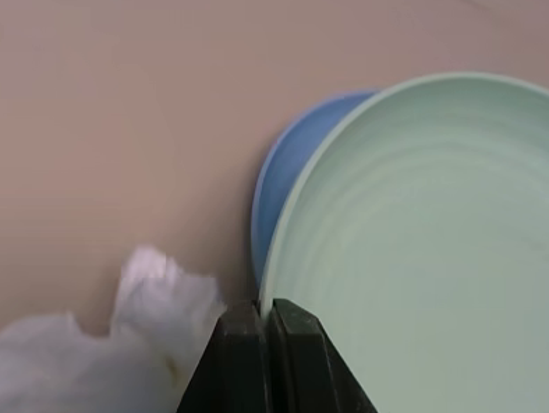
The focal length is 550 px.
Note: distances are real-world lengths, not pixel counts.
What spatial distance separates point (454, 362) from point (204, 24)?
0.720ft

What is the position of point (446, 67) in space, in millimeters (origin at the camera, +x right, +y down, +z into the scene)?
(106, -85, 361)

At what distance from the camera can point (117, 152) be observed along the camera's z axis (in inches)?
9.26

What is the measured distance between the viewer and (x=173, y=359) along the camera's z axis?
0.621ft

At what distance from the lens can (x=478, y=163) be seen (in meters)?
0.17

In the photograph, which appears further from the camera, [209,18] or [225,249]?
[209,18]

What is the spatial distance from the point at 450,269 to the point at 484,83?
0.05 metres

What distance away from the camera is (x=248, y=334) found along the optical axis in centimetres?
9.3

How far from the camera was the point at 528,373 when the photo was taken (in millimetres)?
161

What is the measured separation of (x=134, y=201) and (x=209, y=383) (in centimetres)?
15.2

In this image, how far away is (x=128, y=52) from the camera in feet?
0.88

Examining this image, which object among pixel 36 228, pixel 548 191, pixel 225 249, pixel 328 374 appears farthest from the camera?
pixel 225 249

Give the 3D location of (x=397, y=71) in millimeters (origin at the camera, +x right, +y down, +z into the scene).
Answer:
(72, -78, 340)

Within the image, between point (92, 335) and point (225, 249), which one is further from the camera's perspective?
point (225, 249)

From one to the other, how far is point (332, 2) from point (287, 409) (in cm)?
31.5

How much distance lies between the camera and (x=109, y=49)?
0.867ft

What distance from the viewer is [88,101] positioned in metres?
0.24

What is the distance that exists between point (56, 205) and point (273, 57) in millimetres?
151

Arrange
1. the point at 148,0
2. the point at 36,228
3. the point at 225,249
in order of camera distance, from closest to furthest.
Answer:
the point at 36,228
the point at 225,249
the point at 148,0

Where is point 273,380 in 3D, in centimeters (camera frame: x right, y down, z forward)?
(0.0, 2.9, 9.0)

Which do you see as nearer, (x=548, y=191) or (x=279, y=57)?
(x=548, y=191)

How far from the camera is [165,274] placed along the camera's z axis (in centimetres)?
20.6

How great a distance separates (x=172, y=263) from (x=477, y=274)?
111mm
